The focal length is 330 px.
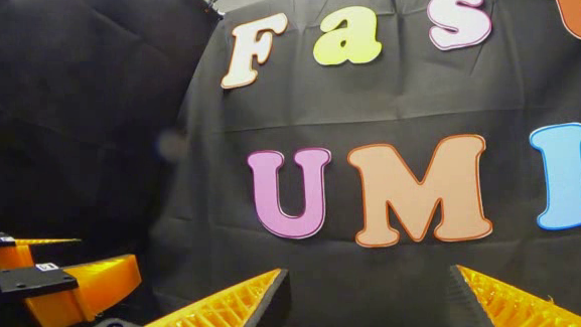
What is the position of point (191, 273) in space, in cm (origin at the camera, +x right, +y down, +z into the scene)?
(-37.2, 44.0, 109.7)

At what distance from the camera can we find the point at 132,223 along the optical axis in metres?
1.076

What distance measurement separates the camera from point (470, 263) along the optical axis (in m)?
0.670

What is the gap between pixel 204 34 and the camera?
1260mm

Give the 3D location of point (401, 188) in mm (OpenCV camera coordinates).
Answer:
(275, 72, 792)

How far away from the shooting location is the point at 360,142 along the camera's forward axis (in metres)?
0.875

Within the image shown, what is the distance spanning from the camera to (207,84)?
1.240 m

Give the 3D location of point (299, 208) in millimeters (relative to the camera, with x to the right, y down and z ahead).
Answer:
(24, 144, 934)

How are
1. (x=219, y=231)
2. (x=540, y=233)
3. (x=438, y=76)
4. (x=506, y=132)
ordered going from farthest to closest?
1. (x=219, y=231)
2. (x=438, y=76)
3. (x=506, y=132)
4. (x=540, y=233)

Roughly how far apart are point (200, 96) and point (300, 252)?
764 millimetres

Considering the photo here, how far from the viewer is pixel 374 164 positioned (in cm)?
84.3

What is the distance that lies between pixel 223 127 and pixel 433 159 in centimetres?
71.9

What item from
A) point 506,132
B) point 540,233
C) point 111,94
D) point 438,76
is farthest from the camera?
point 111,94

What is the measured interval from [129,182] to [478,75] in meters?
1.147

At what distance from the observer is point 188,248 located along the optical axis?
3.682ft

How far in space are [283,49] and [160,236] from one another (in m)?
0.912

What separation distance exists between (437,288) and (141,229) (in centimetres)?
100.7

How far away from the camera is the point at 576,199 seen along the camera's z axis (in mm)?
550

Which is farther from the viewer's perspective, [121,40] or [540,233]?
[121,40]

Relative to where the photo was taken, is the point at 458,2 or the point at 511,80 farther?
the point at 458,2

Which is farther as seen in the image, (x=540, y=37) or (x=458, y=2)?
(x=458, y=2)

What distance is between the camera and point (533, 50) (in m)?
0.659

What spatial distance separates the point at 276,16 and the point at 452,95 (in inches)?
29.85
